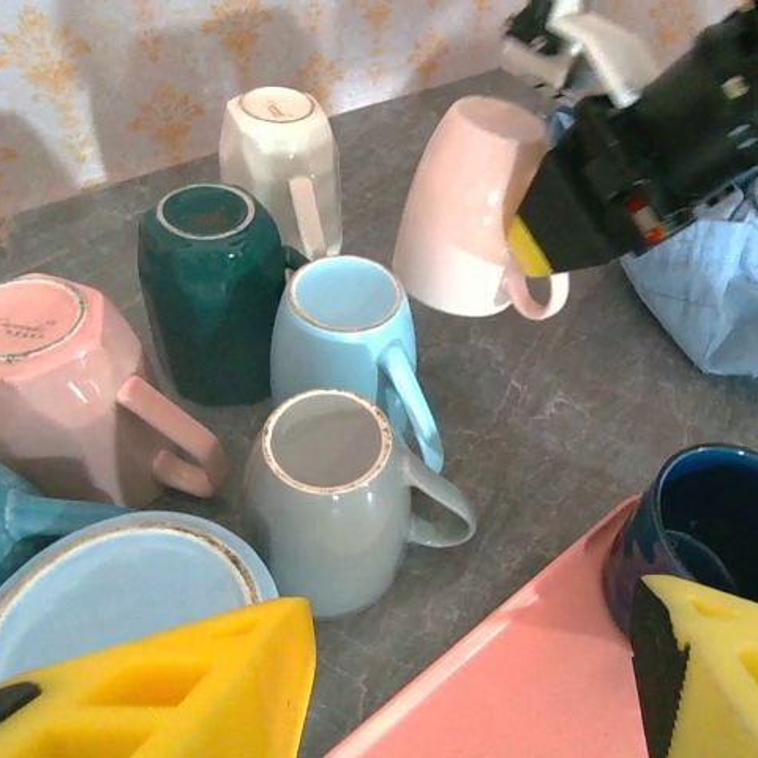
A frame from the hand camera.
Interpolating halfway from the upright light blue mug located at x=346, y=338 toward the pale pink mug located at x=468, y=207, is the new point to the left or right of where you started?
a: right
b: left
a: right
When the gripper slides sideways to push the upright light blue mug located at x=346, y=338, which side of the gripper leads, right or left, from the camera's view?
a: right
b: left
b: left
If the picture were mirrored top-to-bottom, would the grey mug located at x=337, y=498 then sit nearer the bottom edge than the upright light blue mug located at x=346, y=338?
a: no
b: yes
a: no
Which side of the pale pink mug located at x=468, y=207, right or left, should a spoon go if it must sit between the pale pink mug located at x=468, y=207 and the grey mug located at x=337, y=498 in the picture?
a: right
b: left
b: left
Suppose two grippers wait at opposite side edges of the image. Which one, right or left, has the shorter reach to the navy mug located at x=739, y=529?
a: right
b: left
a: right
